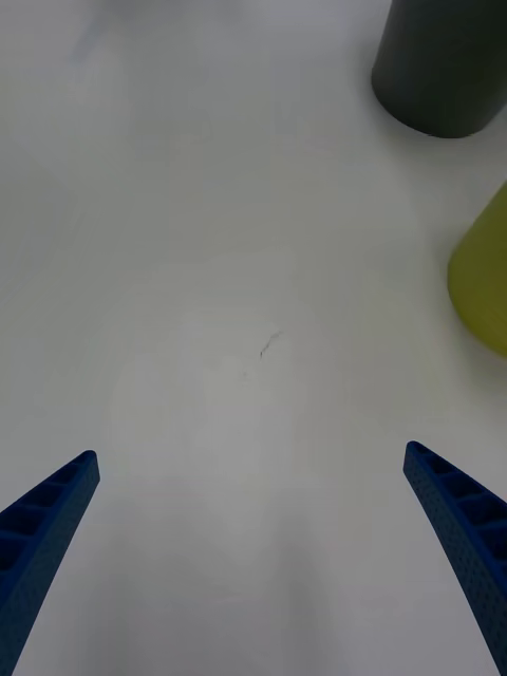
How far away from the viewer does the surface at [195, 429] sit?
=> 32.8 centimetres
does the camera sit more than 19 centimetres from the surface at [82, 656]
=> Yes
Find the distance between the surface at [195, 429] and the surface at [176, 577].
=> 10.4 centimetres
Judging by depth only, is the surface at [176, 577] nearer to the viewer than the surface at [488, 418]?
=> Yes
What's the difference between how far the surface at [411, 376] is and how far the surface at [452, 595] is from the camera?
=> 6.2 centimetres
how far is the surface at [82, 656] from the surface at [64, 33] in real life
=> 61.1 centimetres
